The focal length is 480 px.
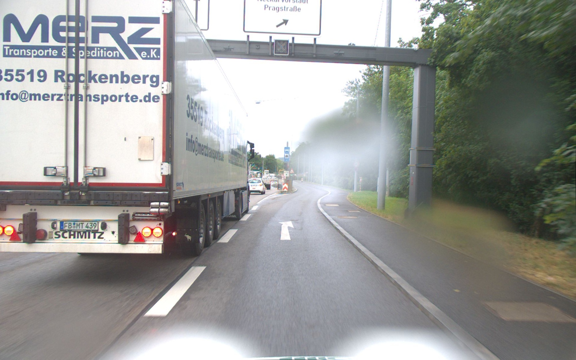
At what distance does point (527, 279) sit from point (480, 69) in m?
8.89

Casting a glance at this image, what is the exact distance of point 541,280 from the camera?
6933mm

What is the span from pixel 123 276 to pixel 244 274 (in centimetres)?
185

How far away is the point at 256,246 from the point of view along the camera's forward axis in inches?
427

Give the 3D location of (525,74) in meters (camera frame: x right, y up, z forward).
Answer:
(5.32, 2.22, 11.06)

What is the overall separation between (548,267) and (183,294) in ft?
19.9

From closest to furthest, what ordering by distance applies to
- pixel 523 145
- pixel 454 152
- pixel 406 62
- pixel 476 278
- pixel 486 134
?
pixel 476 278 < pixel 523 145 < pixel 486 134 < pixel 406 62 < pixel 454 152

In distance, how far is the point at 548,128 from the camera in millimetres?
12038

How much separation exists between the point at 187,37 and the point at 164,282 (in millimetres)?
3510

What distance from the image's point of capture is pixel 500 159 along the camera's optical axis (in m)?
14.8

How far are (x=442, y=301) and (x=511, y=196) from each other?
33.2ft

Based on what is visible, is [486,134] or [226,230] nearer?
[226,230]

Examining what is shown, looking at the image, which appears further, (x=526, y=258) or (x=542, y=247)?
(x=542, y=247)

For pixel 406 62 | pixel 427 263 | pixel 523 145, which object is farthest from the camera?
pixel 406 62

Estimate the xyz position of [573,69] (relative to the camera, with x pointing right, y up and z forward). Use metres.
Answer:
(5.65, 2.06, 9.75)

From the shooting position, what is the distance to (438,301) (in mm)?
5892

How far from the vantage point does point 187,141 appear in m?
7.36

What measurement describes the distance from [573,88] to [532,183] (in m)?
5.46

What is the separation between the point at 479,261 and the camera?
857 centimetres

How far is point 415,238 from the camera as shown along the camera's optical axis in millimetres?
11866

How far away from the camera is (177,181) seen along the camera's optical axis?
668 centimetres

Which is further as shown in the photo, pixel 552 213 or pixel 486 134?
pixel 486 134

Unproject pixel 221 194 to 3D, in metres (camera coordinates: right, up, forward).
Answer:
(-1.75, -0.41, 11.91)
